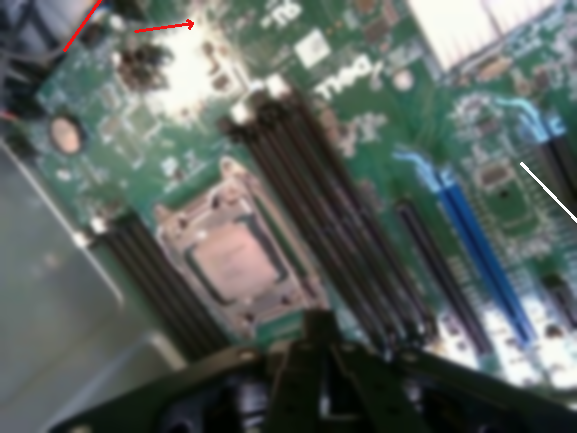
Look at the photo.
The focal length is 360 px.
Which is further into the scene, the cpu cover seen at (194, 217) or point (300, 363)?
the cpu cover seen at (194, 217)

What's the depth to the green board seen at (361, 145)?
164 mm

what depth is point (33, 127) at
214 mm

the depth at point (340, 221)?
174 mm

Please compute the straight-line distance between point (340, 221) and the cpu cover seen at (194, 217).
81 mm

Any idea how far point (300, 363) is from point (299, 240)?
97 mm

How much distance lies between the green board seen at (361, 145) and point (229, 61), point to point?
73 mm

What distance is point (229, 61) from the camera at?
167 mm

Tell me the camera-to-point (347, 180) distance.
166 mm

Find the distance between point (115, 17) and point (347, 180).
138 mm

